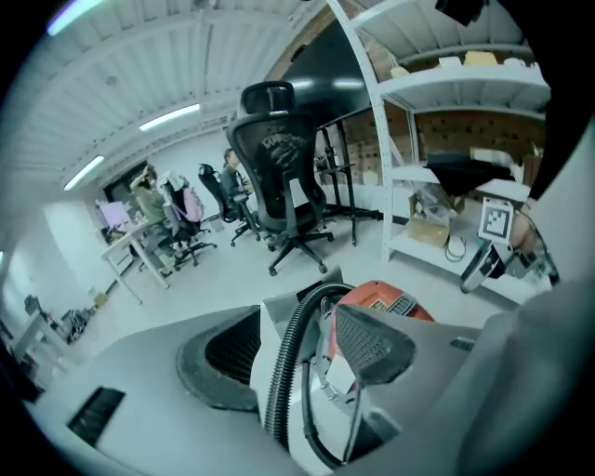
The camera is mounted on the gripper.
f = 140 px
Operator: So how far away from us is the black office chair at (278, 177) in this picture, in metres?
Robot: Roughly 0.756 m from the viewpoint.
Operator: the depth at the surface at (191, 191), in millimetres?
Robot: Estimated at 1491 mm.
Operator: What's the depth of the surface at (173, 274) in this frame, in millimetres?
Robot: I'd estimate 1515 mm.
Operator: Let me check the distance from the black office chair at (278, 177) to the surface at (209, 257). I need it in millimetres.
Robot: I'd say 1565 mm.
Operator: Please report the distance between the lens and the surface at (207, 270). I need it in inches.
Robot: That's 55.8 in.
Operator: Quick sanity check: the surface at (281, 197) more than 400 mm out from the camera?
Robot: Yes
